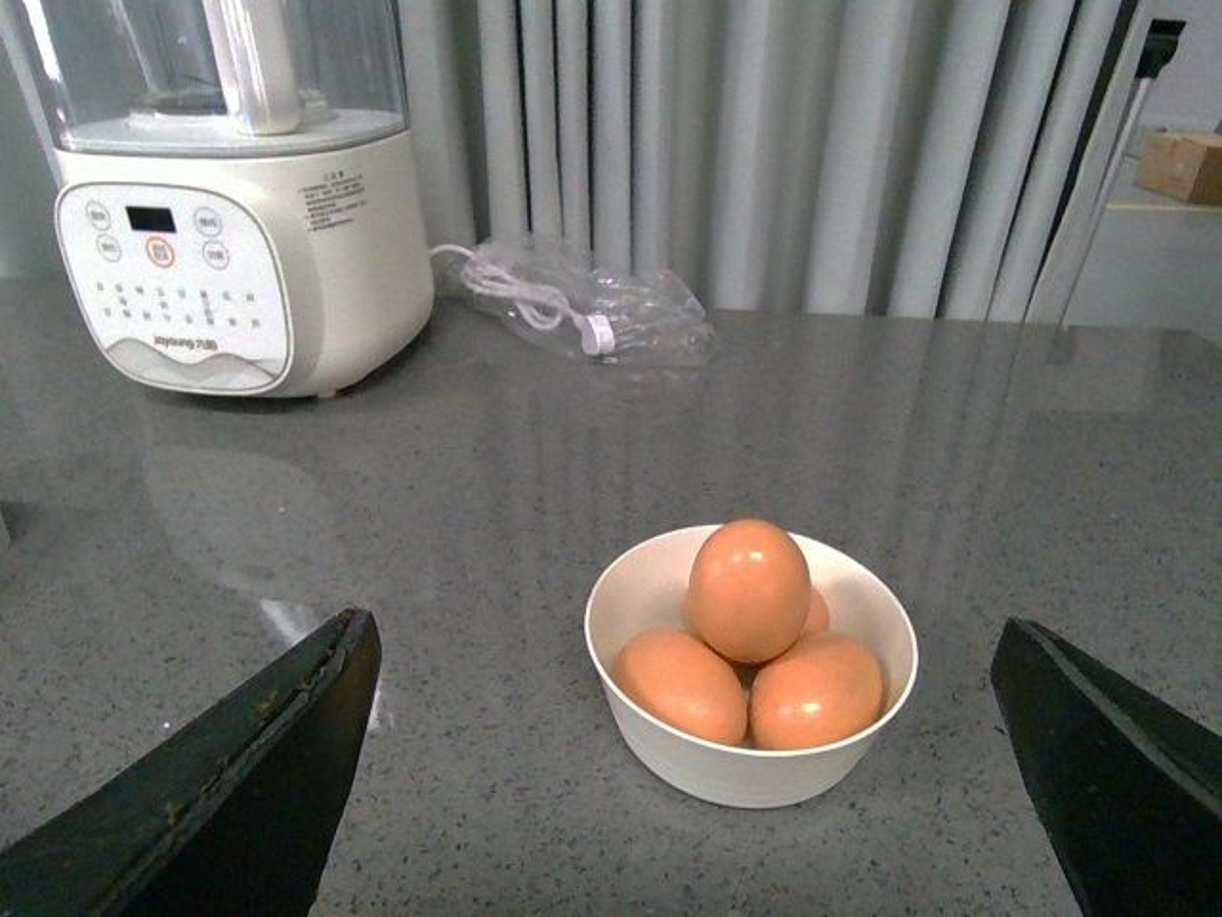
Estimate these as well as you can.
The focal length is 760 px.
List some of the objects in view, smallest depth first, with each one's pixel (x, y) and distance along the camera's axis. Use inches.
1. brown egg: [827, 688]; 9.8 in
2. brown egg: [747, 597]; 9.9 in
3. brown egg: [671, 675]; 10.2 in
4. brown egg: [818, 619]; 11.6 in
5. white bowl: [646, 587]; 12.1 in
6. white kitchen appliance: [239, 213]; 16.9 in
7. white power cable: [543, 308]; 25.1 in
8. clear plastic bag: [547, 295]; 25.5 in

